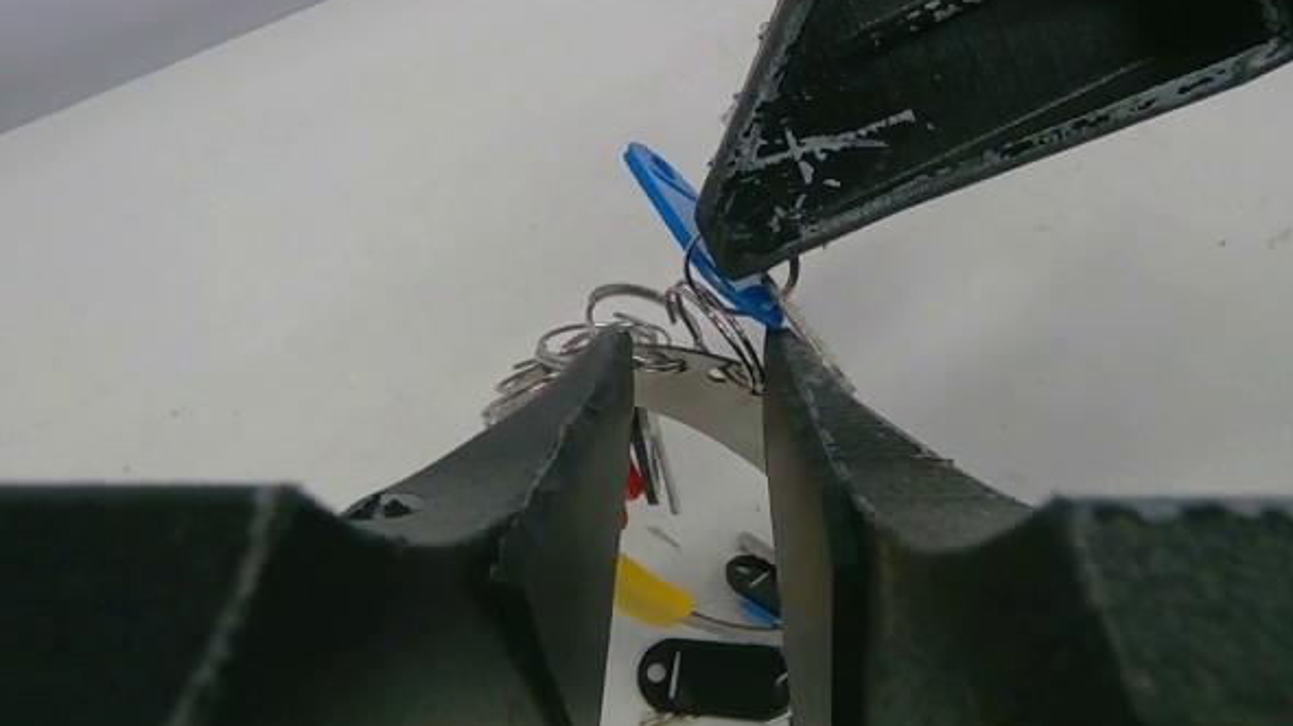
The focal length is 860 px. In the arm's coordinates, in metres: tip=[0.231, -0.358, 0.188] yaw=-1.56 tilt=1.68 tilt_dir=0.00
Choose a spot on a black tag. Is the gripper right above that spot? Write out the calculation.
Black tag: pixel (696, 678)
Where the gripper would land: (735, 679)
Error right in the picture ≈ -0.012 m
Error up in the picture ≈ 0.000 m
Picture right, in the arm's axes = (cos(yaw), sin(yaw)) = (cos(-1.56), sin(-1.56)) = (0.011, -1.000)
Picture up, in the arm's axes = (-sin(yaw), cos(yaw)) = (1.000, 0.011)
Move = error right × picture right + error up × picture up = -0.012 × (0.011, -1.000) + 0.000 × (1.000, 0.011) = (0.000, 0.012) m
New position = tip + move = (0.231, -0.358) + (0.000, 0.012) = (0.231, -0.346) m
Length of the move = √(0.000² + 0.012²) = 0.012 m
Lined up (within 0.02 m)? 0.012 < 0.02, so yes
